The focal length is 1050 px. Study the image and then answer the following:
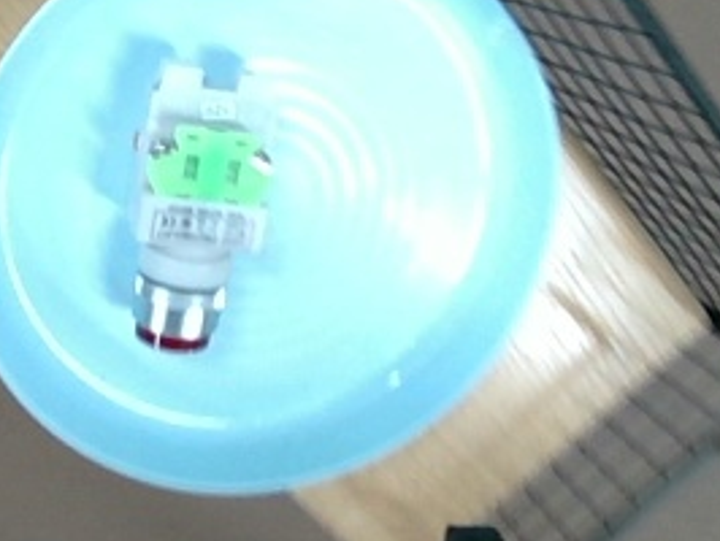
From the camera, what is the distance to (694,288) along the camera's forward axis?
398 mm

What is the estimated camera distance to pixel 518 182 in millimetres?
333

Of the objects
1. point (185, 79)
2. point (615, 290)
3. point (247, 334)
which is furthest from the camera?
point (615, 290)

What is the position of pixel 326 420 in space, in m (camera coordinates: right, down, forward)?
(-0.012, 0.048, 0.343)

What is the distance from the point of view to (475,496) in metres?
0.39

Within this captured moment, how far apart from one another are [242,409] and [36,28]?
13.9 centimetres

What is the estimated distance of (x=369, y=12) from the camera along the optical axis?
301 mm

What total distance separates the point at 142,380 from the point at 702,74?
1.153 feet

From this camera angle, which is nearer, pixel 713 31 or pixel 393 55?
pixel 393 55

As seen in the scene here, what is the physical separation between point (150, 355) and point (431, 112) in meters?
0.11

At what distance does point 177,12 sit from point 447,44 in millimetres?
81

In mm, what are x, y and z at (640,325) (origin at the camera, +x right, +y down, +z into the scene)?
(95, 18, 384)

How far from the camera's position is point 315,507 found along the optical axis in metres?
0.36

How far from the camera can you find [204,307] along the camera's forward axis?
0.960 feet

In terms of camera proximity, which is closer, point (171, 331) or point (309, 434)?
point (171, 331)

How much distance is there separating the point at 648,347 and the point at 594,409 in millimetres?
29

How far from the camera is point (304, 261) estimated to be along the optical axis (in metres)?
0.33

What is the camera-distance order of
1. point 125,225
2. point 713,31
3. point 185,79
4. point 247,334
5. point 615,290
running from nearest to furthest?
point 185,79, point 125,225, point 247,334, point 615,290, point 713,31

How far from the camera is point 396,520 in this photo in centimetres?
37.8

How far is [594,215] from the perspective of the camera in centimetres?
36.3

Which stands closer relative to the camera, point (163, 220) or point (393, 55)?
point (163, 220)

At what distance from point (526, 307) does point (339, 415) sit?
68mm

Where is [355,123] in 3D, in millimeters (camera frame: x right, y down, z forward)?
(-2, -44, 314)
